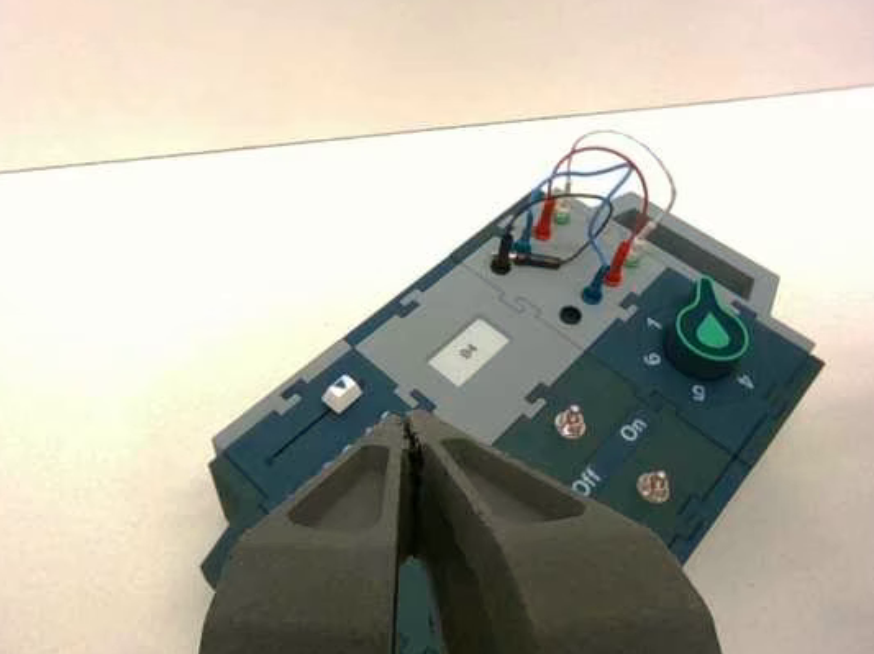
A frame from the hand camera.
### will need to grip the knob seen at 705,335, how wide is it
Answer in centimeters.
Approximately 4 centimeters

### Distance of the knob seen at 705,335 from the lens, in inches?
Approximately 16 inches

